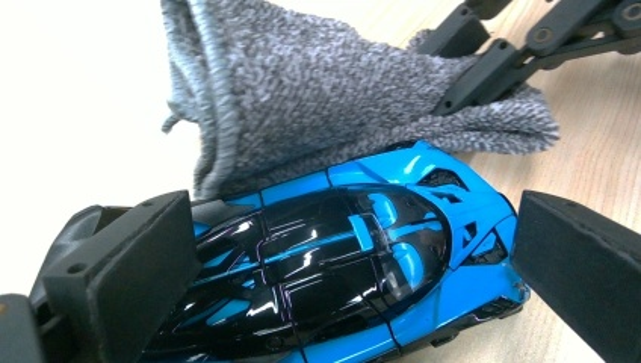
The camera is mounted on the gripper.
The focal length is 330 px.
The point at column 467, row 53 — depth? Somewhere near 14.2 centimeters.
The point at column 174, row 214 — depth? Somewhere near 7.7 centimeters.
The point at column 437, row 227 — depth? Somewhere near 10.8 centimeters.
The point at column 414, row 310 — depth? Somewhere near 9.7 centimeters.
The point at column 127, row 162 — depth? Somewhere near 14.9 centimeters.
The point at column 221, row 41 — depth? Somewhere near 9.7 centimeters.
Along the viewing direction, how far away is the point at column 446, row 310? The point at column 446, row 310 sits about 9.7 centimeters away.
